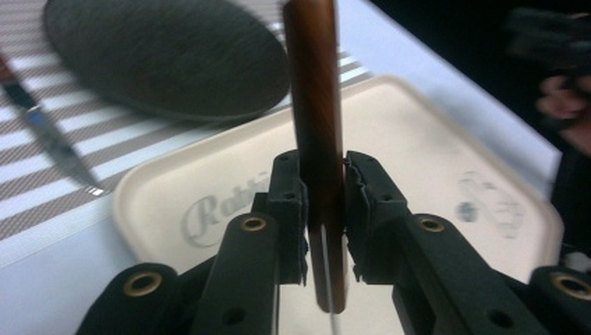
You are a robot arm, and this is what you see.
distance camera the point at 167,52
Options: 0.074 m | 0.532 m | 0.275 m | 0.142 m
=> 0.275 m
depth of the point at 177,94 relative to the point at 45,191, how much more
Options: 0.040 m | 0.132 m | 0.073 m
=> 0.073 m
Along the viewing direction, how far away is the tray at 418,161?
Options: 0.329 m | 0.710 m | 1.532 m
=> 0.329 m
